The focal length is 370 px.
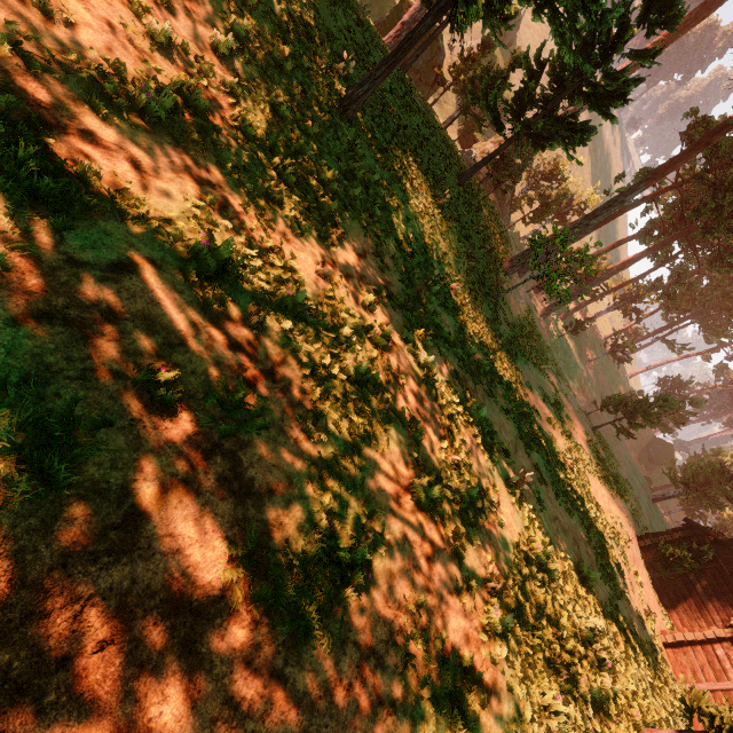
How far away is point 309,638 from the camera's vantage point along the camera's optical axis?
4.11 metres

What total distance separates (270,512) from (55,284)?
3.44 metres

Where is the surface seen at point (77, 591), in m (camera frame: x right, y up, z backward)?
(-2.27, -1.77, -2.88)

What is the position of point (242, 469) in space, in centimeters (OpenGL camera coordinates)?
(-151, -125, -446)

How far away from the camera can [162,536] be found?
138 inches

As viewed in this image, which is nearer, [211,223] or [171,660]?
[171,660]

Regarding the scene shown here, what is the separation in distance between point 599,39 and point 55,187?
22.3m

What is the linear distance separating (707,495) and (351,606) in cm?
4226

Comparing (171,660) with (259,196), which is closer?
(171,660)

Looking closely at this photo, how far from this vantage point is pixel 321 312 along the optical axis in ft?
24.1

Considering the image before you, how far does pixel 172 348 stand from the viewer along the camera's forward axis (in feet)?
14.8

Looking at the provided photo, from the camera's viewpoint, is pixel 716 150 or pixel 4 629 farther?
pixel 716 150

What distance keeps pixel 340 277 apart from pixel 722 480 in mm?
43250

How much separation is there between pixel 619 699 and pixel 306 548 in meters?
10.6

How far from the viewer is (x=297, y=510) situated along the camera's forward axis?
4.77 meters

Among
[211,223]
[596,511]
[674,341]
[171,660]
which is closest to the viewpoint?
[171,660]

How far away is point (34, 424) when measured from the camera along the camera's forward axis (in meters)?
3.17

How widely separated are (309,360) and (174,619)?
13.1 feet

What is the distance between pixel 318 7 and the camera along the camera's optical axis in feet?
43.9

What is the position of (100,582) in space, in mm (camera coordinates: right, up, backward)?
(-2187, -1773, -3010)

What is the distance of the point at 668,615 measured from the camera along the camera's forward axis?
20.6 metres

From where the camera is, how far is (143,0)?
23.6ft

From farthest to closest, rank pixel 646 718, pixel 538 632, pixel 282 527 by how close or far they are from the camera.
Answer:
1. pixel 646 718
2. pixel 538 632
3. pixel 282 527
